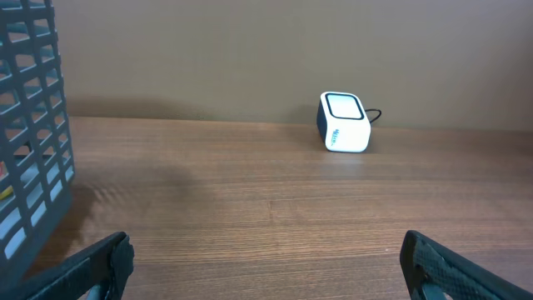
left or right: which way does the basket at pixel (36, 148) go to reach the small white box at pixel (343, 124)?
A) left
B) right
B
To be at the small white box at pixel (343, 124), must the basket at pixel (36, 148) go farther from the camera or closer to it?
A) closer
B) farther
B
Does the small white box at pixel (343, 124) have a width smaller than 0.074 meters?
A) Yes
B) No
B
